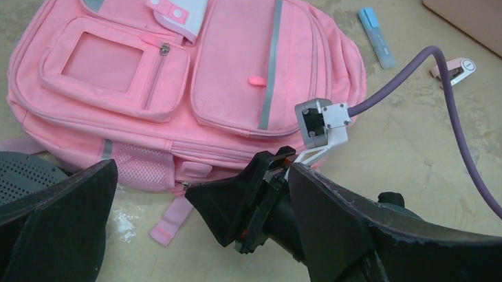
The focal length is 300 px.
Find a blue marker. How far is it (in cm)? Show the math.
Position in the image: (368, 17)
Edges: (363, 8), (390, 67)
Span in pixels = √((390 - 363)² + (67 - 8)²) = 65 px
Actual span ≈ 11.5 cm
Depth = focal length · actual span / span in pixels = 300 · 11.5 / 65 = 53.1 cm
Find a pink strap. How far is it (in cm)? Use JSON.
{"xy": [165, 230], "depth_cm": 36.9}
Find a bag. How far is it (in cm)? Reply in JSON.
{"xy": [173, 54], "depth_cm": 36.6}
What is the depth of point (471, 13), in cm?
51.2
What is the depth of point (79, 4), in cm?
36.8
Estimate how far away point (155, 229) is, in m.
0.367
